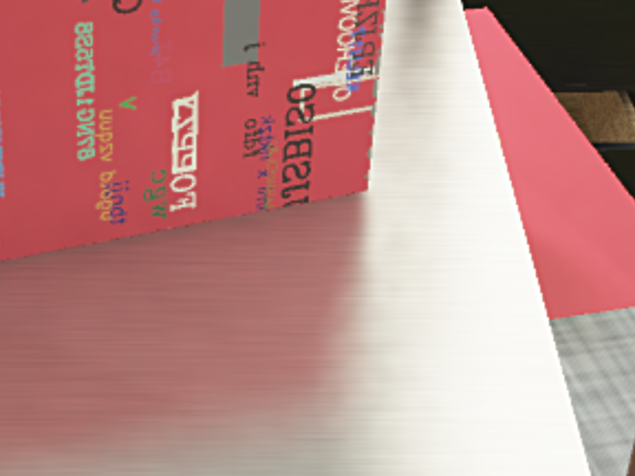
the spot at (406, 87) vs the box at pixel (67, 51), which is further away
the spot at (406, 87)

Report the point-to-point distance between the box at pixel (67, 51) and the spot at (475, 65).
14.4 cm

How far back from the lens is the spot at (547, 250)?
72.8 cm

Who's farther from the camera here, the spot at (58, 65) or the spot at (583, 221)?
the spot at (583, 221)

